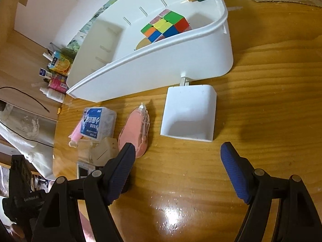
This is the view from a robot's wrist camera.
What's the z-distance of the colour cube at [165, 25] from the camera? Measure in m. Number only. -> 0.162
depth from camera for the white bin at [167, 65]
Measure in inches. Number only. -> 5.5
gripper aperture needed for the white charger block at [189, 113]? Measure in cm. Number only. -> 5.6
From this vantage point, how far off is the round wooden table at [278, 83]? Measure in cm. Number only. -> 13.1
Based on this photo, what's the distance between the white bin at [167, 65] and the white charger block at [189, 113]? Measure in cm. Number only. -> 5.4
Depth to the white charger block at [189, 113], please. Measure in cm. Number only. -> 14.2
